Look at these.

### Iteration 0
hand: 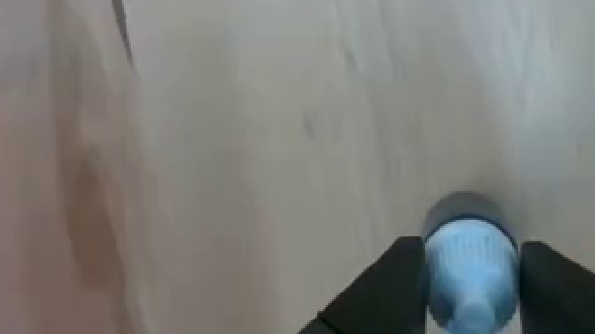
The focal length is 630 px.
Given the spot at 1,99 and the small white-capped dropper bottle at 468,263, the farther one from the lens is the spot at 1,99.

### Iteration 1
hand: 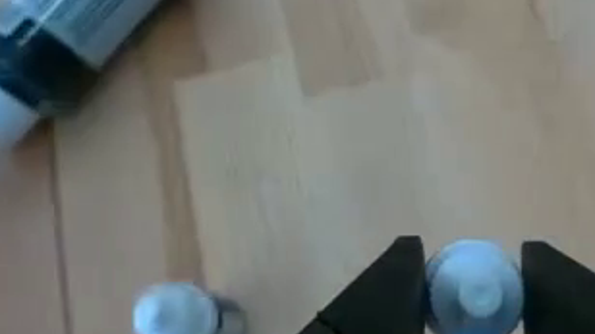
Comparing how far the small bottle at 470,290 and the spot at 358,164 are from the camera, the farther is the spot at 358,164.
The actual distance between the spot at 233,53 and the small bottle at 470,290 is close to 5.7 in.
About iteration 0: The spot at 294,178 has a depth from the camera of 5.7 in.

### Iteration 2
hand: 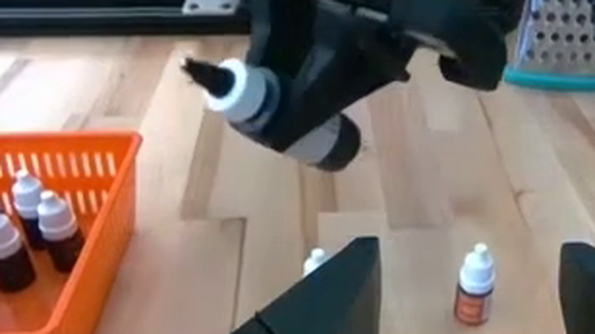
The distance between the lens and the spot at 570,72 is 20.7 in.

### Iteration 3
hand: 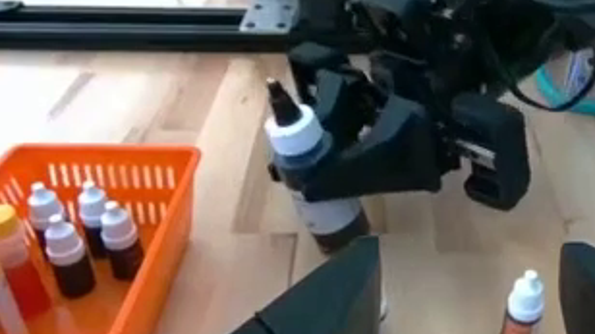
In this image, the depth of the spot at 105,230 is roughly 14.4 in.
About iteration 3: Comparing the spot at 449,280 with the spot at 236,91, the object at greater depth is the spot at 236,91.
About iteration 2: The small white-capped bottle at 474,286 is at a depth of 12.2 in.
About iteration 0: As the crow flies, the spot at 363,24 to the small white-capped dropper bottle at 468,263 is 2.6 in.
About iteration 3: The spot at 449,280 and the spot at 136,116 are 12.1 in apart.
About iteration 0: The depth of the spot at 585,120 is 5.1 in.
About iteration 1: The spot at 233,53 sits 8.5 in from the camera.
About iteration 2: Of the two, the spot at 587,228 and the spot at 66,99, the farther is the spot at 66,99.
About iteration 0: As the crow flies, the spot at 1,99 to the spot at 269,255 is 2.8 in.
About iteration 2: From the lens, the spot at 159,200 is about 16.9 in away.
